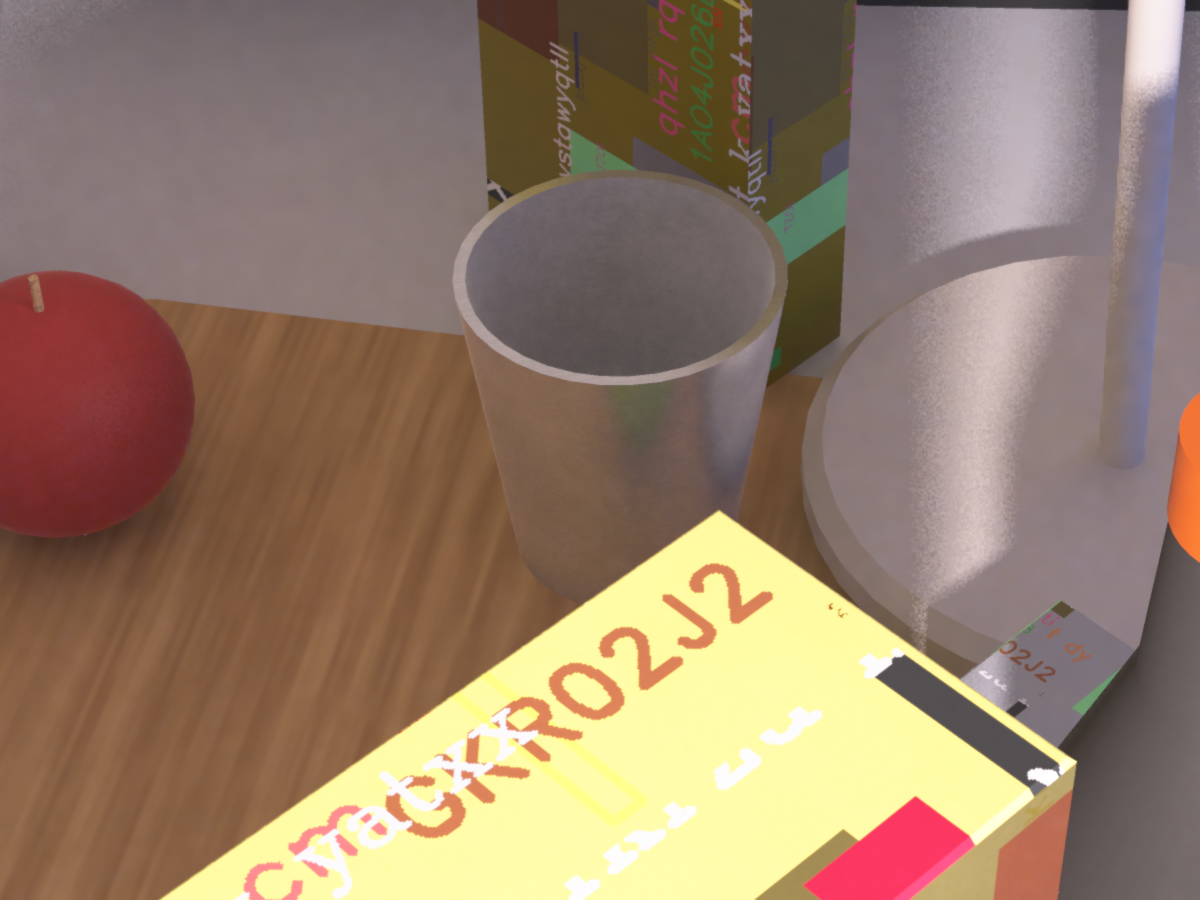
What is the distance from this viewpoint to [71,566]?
0.761 meters

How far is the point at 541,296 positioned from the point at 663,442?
0.069m

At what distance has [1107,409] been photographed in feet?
2.424

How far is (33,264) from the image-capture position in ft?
2.797

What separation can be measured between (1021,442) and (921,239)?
10.9 centimetres

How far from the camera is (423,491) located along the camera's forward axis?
2.557 ft

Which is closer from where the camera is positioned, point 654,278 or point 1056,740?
point 1056,740

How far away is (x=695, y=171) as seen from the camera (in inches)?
30.02

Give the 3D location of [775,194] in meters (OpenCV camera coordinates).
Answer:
(0.045, -0.066, 0.760)

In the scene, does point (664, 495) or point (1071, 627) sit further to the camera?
point (664, 495)

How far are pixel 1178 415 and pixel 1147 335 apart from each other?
0.062 metres

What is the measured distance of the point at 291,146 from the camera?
891 mm

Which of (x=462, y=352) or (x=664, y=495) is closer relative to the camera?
(x=664, y=495)

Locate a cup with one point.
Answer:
(618, 313)

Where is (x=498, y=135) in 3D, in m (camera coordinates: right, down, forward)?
(-0.028, -0.088, 0.822)

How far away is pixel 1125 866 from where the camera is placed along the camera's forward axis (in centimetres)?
49.4

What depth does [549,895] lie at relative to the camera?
0.305m

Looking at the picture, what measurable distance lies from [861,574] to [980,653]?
39mm
